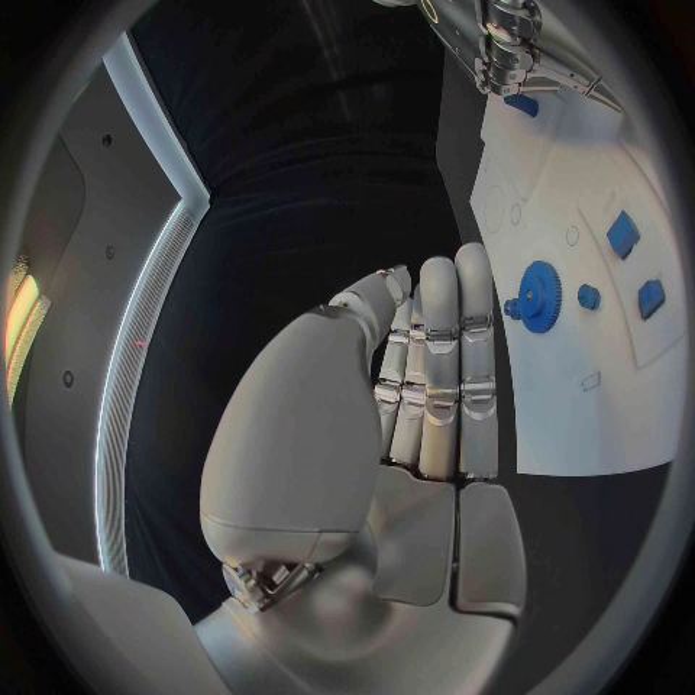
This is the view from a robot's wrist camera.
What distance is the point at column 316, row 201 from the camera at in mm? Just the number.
933
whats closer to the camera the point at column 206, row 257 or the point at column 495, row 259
point at column 495, row 259
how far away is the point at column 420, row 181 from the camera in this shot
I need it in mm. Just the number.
885
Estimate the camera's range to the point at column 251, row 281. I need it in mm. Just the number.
842
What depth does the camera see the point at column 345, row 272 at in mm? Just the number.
780
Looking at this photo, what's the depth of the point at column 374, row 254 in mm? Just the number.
789
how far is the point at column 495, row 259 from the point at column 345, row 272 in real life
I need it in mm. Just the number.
608
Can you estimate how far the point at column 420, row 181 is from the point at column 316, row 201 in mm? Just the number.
575
